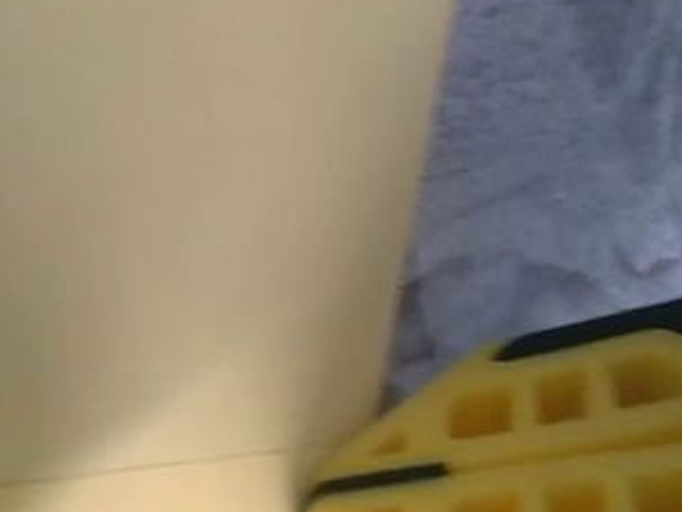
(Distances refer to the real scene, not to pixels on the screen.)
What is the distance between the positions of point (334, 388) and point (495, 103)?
57 mm

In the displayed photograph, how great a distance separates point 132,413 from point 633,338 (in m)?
0.072

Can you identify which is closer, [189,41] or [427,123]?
[189,41]

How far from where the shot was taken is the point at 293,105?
0.387 feet

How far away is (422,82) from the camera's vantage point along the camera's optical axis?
13.9 cm

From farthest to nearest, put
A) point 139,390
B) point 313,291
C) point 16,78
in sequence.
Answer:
point 313,291 → point 139,390 → point 16,78

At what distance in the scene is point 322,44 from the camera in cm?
12.0

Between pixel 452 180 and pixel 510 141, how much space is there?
1.8cm

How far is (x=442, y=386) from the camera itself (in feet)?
0.461

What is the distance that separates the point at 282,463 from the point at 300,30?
6.2cm

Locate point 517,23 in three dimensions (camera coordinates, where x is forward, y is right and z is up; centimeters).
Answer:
(15.6, 3.0, 4.0)

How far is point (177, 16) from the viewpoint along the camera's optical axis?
10.1 centimetres

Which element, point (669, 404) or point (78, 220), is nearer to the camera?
point (78, 220)

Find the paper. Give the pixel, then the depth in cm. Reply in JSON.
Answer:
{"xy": [94, 105], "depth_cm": 9.5}

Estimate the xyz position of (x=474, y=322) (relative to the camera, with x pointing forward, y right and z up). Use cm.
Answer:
(16.5, 2.4, -1.2)

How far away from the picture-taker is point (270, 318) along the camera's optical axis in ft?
0.403

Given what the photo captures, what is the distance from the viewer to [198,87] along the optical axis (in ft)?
0.344

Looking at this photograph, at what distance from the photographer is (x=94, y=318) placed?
0.100m
